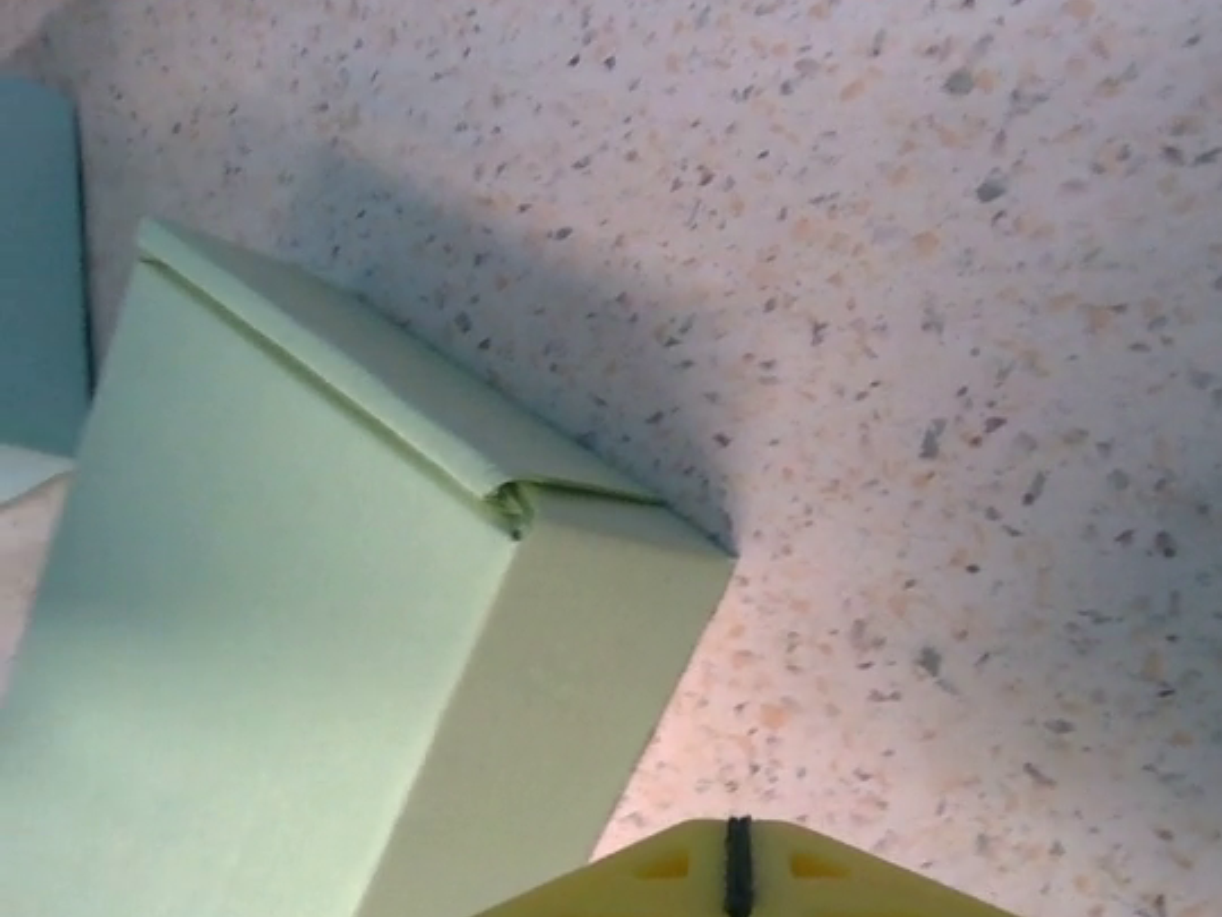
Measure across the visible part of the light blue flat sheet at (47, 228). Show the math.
Actual size ~ 11.0 cm
Endpoints: (47, 87), (47, 483)
Apparent size = 483 - 87 = 396 px
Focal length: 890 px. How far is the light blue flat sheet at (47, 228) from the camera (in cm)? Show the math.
Depth = focal length * actual size / apparent size = 890 * 11.0 / 396 = 24.7 cm
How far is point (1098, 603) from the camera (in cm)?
11.8
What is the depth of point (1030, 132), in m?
0.123
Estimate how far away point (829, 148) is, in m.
0.138
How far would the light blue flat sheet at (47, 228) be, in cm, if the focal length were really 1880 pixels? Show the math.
Depth = focal length * actual size / apparent size = 1880 * 11.0 / 396 = 52.2 cm
